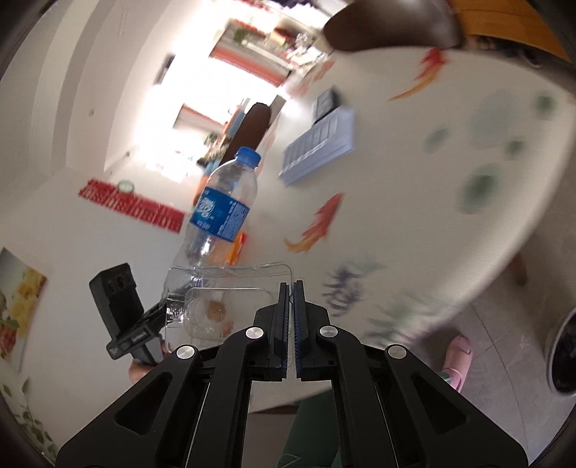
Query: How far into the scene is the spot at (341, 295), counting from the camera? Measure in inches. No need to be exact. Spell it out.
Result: eight inches
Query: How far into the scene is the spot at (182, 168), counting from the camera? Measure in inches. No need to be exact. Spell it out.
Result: one hundred sixty-four inches
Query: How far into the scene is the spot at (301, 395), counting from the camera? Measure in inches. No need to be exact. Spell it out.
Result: seven inches
